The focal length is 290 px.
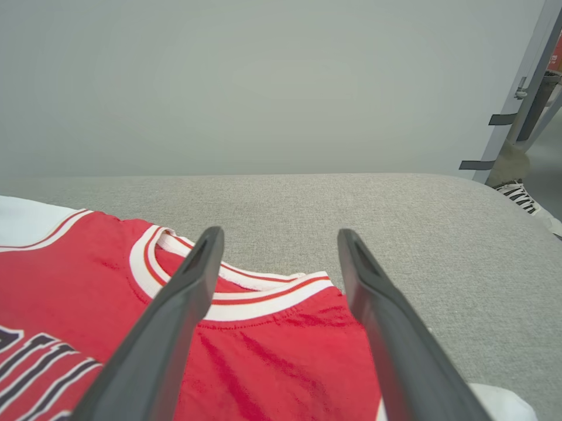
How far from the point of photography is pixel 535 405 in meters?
0.163

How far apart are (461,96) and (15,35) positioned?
31.20 inches

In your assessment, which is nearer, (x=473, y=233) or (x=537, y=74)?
(x=473, y=233)

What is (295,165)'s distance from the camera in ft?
1.950

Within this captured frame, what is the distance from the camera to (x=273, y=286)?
0.722ft

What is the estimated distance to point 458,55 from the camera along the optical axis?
1.530ft

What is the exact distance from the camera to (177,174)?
0.617 metres

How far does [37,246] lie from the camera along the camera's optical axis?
0.772 feet

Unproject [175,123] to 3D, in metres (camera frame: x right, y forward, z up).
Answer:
(-0.207, 0.550, 0.171)

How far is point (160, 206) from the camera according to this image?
316mm

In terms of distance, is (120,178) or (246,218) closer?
(246,218)

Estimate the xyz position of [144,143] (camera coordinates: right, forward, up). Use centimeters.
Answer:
(-28.3, 57.9, 13.9)

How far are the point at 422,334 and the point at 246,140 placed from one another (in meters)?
0.536

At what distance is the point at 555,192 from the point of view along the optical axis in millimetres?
1111

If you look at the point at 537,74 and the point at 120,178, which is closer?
the point at 120,178

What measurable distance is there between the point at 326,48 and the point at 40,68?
522 mm

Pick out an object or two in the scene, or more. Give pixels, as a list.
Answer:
- striped shoe (517, 196)

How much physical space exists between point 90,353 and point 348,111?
0.508m
